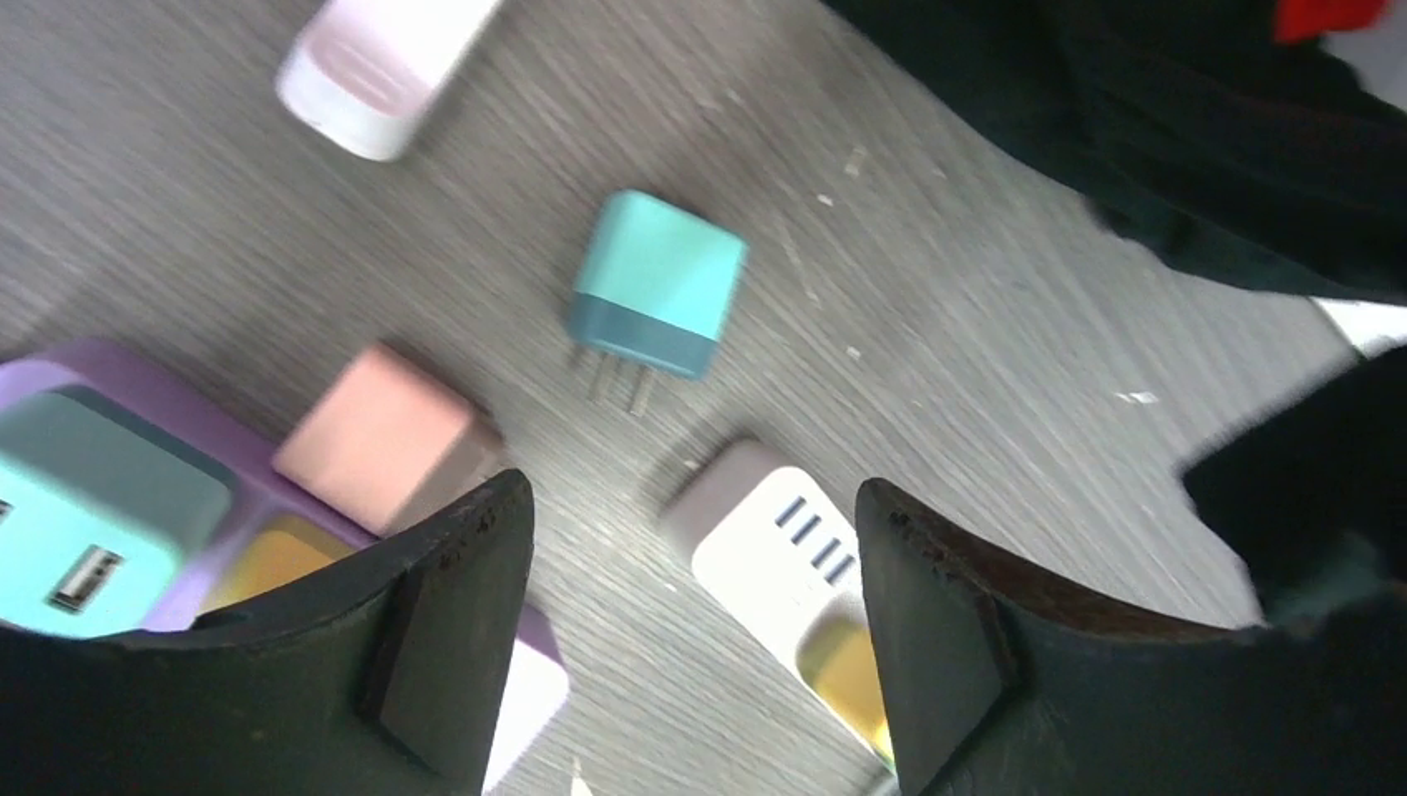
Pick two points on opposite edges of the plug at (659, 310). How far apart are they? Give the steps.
True size: about 4.4 cm
Endpoints: (576, 280), (721, 333)
Apparent size = sqrt((721 - 576)^2 + (333 - 280)^2) = 154 px
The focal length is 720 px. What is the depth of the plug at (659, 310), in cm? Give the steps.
Distance from the camera = focal length * true size / apparent size = 720 * 4.4 / 154 = 20.6 cm
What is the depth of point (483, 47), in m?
0.20
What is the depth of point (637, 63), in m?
0.21
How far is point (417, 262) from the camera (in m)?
0.20
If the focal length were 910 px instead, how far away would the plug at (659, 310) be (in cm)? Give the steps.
Distance from the camera = focal length * true size / apparent size = 910 * 4.4 / 154 = 26.0 cm
